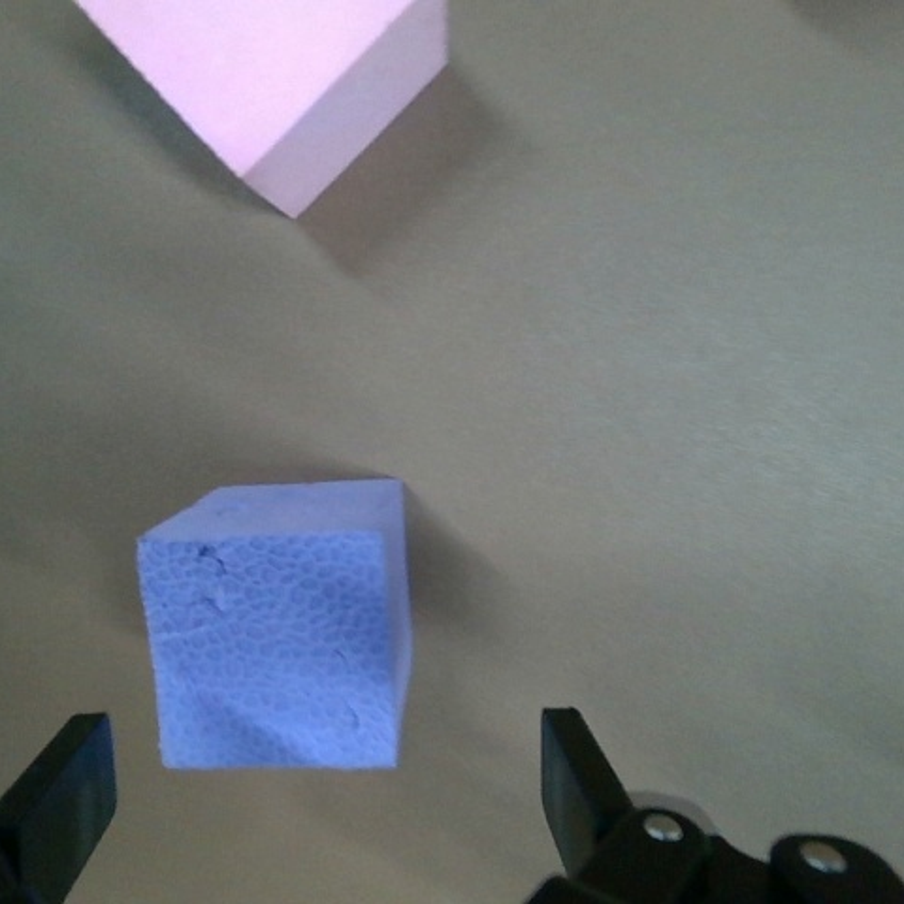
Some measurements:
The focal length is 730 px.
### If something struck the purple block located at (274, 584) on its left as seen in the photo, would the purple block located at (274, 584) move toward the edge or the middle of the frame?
The middle

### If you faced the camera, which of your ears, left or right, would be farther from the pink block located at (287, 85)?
Left

